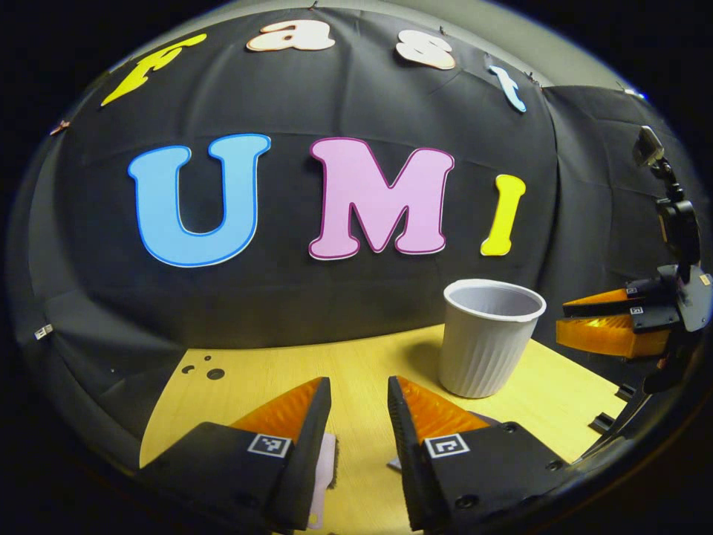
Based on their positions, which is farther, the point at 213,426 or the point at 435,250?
the point at 435,250

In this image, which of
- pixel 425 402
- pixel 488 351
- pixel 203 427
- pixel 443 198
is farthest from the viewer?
pixel 443 198

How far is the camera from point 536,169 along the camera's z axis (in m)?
0.49

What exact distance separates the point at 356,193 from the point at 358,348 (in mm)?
409

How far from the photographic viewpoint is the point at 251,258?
15.96 inches

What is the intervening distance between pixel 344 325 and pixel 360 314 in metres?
0.05

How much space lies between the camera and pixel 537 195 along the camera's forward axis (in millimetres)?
515

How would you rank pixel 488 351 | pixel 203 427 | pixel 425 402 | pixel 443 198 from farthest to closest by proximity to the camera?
pixel 443 198 → pixel 488 351 → pixel 425 402 → pixel 203 427

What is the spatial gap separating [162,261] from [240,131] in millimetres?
305

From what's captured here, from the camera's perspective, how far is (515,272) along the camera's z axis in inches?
24.26

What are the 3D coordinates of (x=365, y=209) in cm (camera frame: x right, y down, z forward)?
(1.7, -12.1, 42.6)

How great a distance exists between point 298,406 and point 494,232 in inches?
23.85

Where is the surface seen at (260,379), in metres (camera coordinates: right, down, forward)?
(-0.215, 0.280, 0.442)

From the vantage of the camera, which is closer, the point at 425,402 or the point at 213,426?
the point at 213,426

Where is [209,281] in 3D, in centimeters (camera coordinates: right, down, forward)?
(-28.4, 3.0, 39.4)

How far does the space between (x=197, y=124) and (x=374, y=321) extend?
1.976 ft

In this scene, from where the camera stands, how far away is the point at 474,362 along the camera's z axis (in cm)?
33.6

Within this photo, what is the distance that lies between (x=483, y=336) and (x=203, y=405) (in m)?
0.55

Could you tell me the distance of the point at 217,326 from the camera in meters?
0.43

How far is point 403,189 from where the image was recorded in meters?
0.44

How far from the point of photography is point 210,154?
1.012 ft

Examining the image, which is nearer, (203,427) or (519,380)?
(203,427)

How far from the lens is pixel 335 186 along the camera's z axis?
39.6 cm
